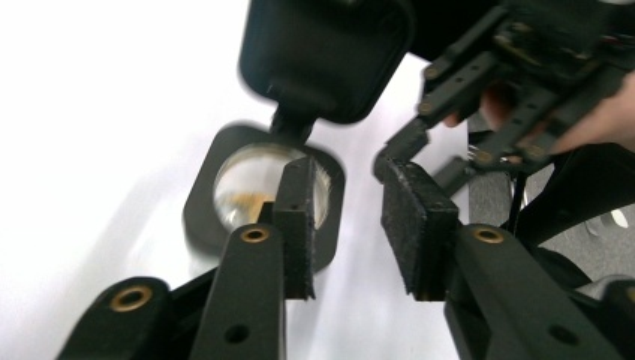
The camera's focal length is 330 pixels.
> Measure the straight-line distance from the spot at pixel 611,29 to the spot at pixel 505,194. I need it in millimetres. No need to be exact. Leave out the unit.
1358
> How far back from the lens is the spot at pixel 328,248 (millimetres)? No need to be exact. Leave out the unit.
155
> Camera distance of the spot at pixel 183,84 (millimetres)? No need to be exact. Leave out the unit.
275
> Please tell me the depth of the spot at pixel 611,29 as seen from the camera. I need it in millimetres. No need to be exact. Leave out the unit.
143
